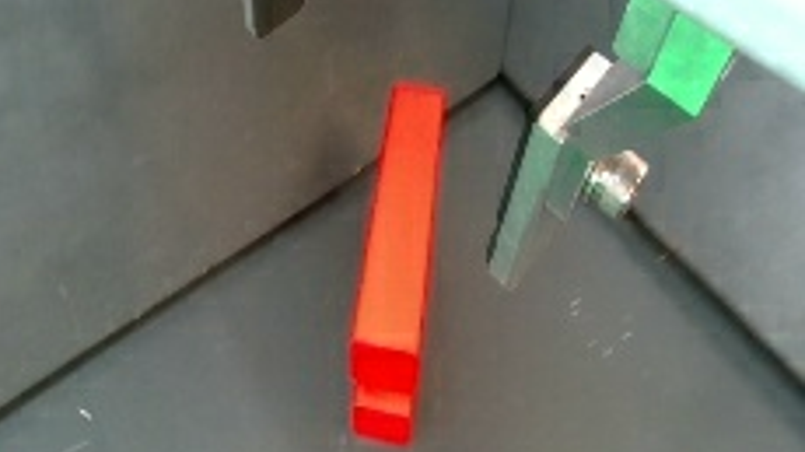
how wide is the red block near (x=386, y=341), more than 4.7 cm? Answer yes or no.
No
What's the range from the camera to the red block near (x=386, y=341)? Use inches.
7.4 in
